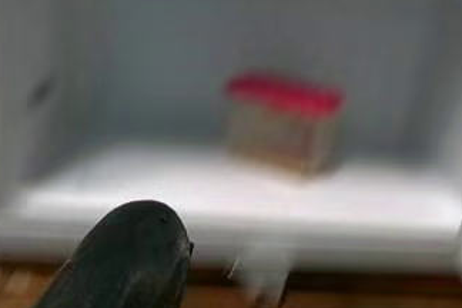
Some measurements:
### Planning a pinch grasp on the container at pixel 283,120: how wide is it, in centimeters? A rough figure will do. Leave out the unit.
9

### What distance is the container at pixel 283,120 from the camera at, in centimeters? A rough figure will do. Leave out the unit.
47

